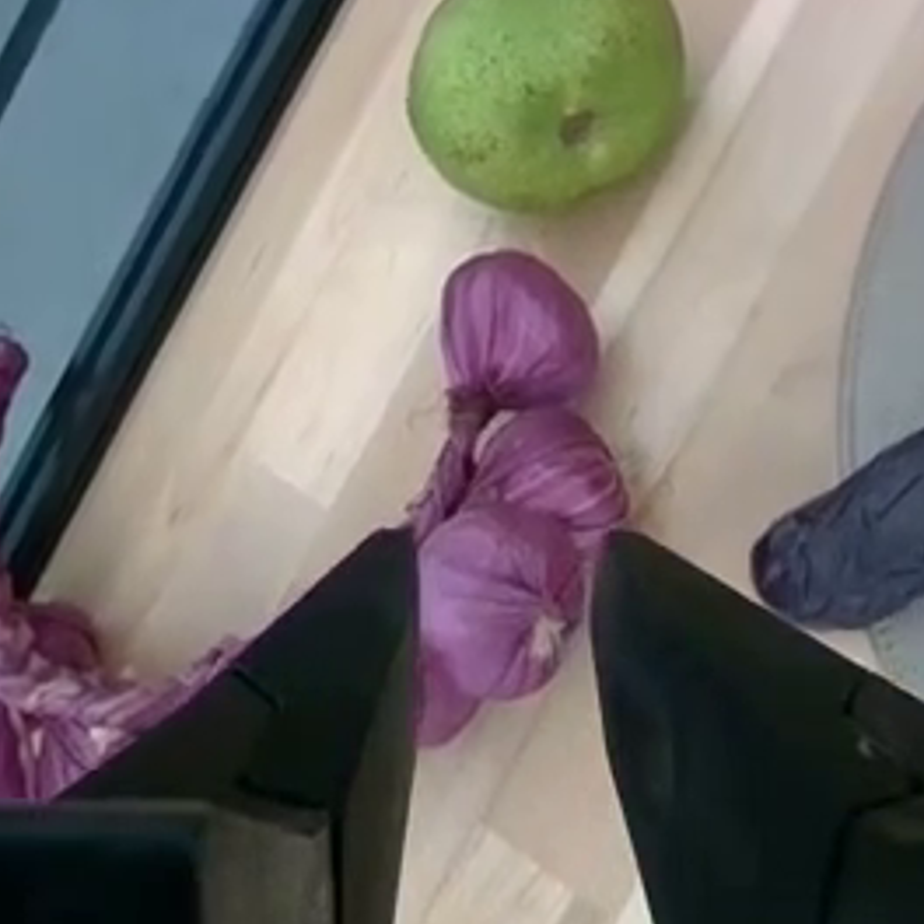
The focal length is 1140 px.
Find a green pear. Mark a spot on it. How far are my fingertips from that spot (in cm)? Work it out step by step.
Where the fingertips would meet: pixel (499, 602), depth ≈ 11.0 cm
Green pear: pixel (544, 75), depth ≈ 31.2 cm
Ahead = object depth − fingertip depth = 31.2 − 11.0 = 20.2 cm
Right of the fingertips ≈ 3.1 cm
Down from the fingertips ≈ -11.0 cm
Straight-line distance = √(ahead² + right² + down²) = √(20.2² + 3.1² + (-11.0)²) = 23.2 cm
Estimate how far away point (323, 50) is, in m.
0.432
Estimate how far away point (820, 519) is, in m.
0.284
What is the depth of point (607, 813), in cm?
32.4
